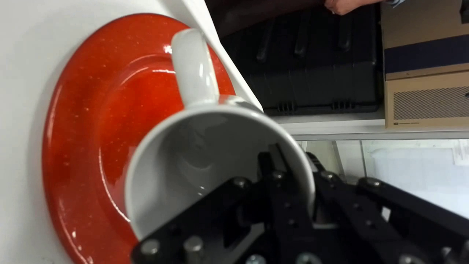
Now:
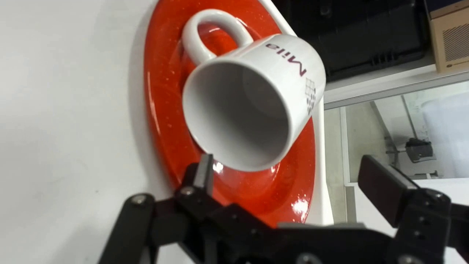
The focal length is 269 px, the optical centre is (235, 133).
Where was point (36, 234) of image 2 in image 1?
out of view
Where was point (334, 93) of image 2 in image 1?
[295, 126]
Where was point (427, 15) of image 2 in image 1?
[383, 75]
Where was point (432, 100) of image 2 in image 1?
[383, 149]
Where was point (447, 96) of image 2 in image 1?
[396, 148]
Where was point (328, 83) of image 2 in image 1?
[291, 116]
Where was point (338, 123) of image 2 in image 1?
hidden
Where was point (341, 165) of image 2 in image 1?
hidden
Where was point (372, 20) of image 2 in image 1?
[337, 69]
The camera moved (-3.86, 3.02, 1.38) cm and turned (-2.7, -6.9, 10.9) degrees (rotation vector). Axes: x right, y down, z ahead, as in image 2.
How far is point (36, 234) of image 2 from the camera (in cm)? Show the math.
Same point in image 1: out of view, so can't triangulate
Estimated depth: about 12.0 cm
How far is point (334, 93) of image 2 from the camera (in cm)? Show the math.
Same point in image 1: (295, 126)
Lens distortion: small
Corrected for the turn = (295, 126) rotated by (2.7, 6.9, -10.9) degrees = (326, 98)
Shift in x = 326 - 334 = -8 px, too small to triangulate
Estimated depth: about 166.0 cm
